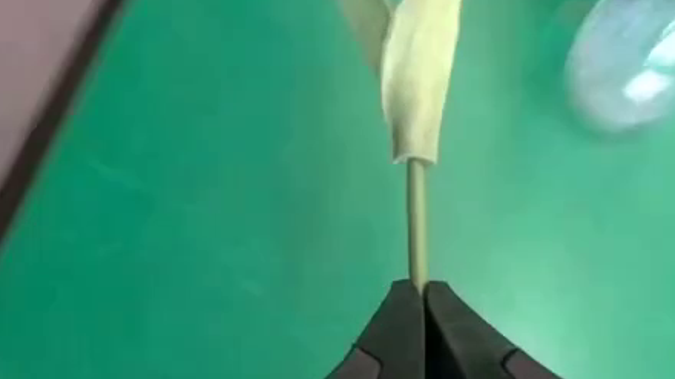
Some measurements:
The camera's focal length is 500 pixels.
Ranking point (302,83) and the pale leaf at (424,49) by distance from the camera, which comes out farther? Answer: point (302,83)
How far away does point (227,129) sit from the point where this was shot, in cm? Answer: approx. 29cm
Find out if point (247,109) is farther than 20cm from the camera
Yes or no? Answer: yes
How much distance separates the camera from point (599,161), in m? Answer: approx. 0.27m
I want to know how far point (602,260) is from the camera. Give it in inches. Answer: approx. 10in
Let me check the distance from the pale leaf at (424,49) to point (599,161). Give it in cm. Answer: approx. 20cm
